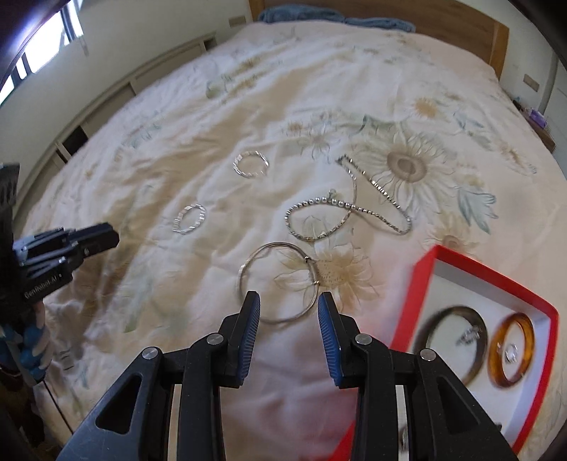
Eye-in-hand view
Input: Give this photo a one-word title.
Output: Jewelry
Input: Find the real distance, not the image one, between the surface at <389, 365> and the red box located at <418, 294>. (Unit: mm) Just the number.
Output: 80
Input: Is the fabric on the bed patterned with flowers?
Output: Yes, it has a floral pattern.
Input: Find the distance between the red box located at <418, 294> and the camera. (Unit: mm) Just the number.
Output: 123
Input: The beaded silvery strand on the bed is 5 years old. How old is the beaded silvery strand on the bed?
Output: 5 years old
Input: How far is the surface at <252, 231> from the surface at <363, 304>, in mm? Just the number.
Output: 120
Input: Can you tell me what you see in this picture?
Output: Several pieces of jewelry are laid out on a bed with a pale floral cover, next to an open red-edged box holding more ring-shaped pieces, with black grippers in view.
